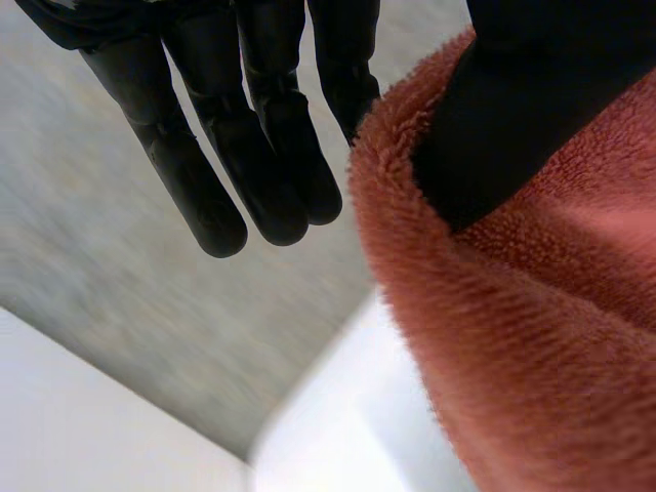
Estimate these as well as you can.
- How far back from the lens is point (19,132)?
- About 474 mm
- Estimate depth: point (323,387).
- About 540 mm
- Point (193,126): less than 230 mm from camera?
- No
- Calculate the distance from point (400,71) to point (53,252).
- About 518 mm
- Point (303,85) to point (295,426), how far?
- About 457 mm
